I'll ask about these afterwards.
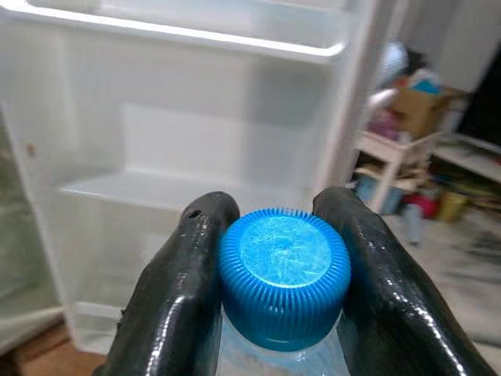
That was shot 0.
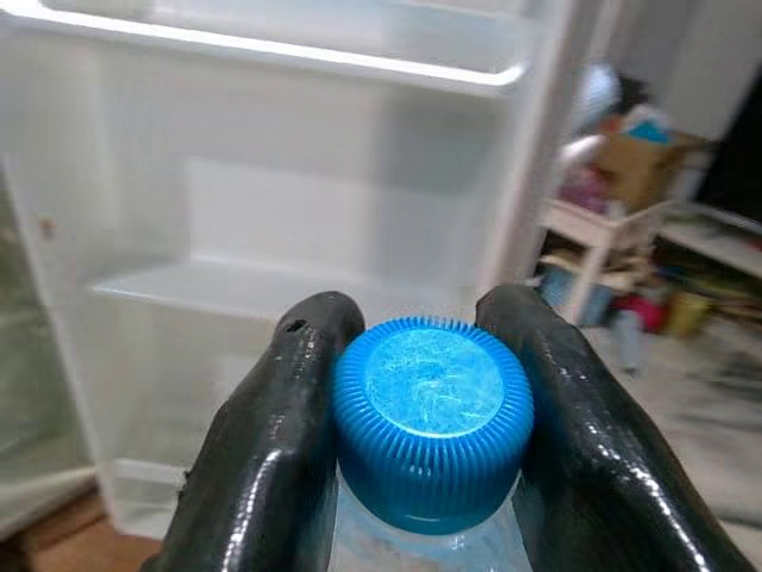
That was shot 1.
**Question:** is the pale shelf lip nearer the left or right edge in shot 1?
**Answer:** left

